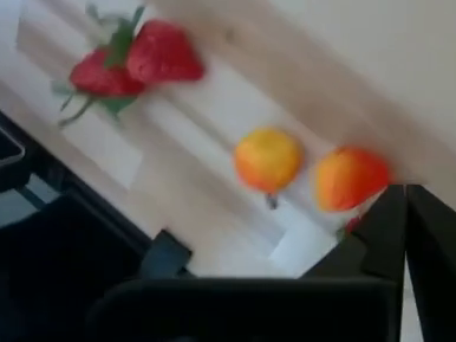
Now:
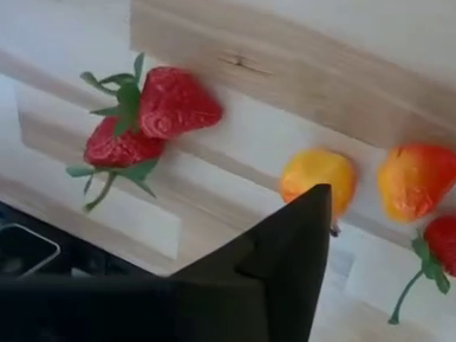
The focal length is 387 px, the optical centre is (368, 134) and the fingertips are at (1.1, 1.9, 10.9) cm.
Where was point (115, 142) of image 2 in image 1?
[100, 73]
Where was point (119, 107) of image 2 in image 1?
[112, 44]
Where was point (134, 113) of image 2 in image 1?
[123, 52]
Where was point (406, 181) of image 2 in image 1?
[338, 178]
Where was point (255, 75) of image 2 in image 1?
[241, 51]
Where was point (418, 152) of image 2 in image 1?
[354, 157]
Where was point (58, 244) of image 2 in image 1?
[24, 148]
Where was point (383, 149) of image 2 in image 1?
[330, 144]
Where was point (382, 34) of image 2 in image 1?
[355, 48]
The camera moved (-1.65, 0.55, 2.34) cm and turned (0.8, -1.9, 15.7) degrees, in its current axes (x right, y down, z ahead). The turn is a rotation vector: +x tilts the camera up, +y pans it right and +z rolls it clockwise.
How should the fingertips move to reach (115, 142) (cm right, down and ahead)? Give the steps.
Match in image 1: (100, 73)
Lens distortion: small
Without the rotation = (100, 73) rotated by (-0.8, 1.9, -15.7) degrees = (113, 151)
Parallax in y = 151 - 142 = 9 px, too small to triangulate
Depth ≈ 17.5 cm
Right of the camera ≈ -11.6 cm
Down from the camera ≈ 0.3 cm
Offset = (right, down, depth) - fingertips = (-11.6, 0.3, 17.5) - (1.1, 1.9, 10.9) = (-12.7, -1.6, 6.6) cm
Between the fingers? no
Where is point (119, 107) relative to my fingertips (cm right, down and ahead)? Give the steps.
Match in image 1: (112, 44)
Lens distortion: small, but the point shifts too little to triangulate reliably
Depth ≈ 15.9 cm
Right of the camera = (x - centre x) * depth / focal length = (119 - 368) * 15.9 / 387 = -10.2 cm
Down from the camera = (y - centre y) * depth / focal length = (107 - 134) * 15.9 / 387 = -1.1 cm
Offset = (right, down, depth) - fingertips = (-10.2, -1.1, 15.9) - (1.1, 1.9, 10.9) = (-11.3, -3.0, 5.0) cm
Between the fingers? no
